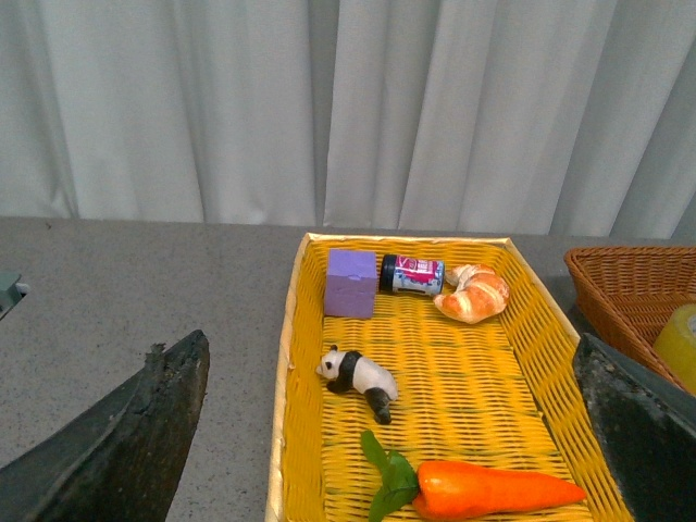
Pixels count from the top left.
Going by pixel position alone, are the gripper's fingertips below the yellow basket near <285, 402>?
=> No
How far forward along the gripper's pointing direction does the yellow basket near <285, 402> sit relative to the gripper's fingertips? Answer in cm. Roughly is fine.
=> ~16 centimeters
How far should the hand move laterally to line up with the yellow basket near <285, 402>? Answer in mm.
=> Left 58 millimeters
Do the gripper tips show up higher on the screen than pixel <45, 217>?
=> No
